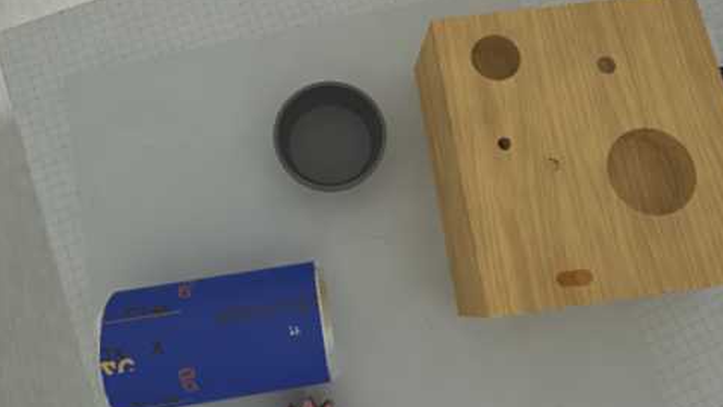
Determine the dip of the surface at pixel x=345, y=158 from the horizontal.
0 deg
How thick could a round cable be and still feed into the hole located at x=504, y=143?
7 millimetres
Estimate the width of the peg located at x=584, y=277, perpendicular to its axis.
8 millimetres
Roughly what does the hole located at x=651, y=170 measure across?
48 millimetres
